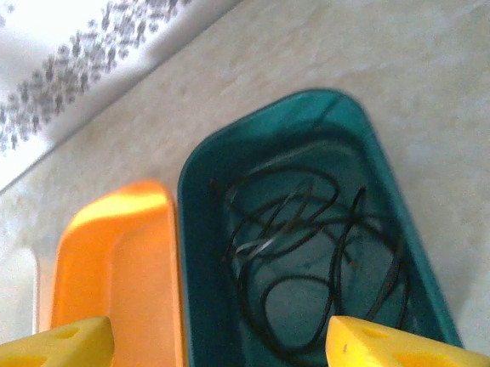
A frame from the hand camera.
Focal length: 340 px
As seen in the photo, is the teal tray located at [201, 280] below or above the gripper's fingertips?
above
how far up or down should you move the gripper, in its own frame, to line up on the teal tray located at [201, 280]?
down by 10.0 centimetres
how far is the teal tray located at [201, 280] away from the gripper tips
18.1 centimetres
